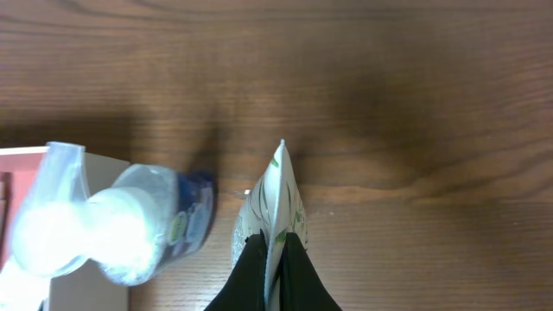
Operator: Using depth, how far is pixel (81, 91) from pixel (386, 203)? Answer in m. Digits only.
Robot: 0.342
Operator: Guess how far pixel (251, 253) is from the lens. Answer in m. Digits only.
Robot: 0.077
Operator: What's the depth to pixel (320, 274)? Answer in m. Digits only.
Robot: 0.257
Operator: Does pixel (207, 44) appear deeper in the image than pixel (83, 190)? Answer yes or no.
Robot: yes
